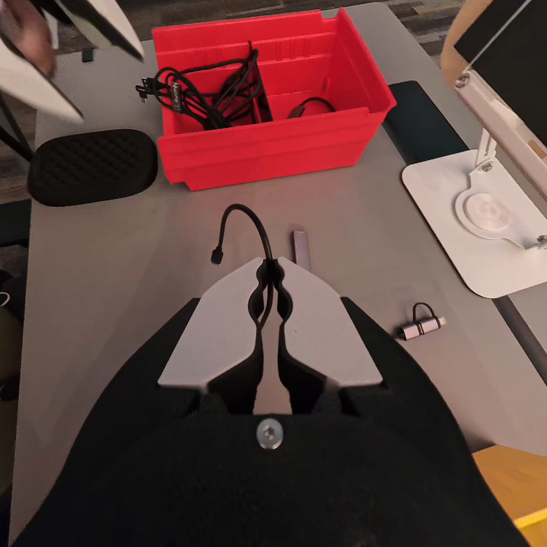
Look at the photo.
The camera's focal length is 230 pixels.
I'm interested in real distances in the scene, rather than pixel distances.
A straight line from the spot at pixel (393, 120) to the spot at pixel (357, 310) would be 46 centimeters long.
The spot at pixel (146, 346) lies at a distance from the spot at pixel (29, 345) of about 33 centimeters.
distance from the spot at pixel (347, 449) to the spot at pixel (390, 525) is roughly 1 centimeter
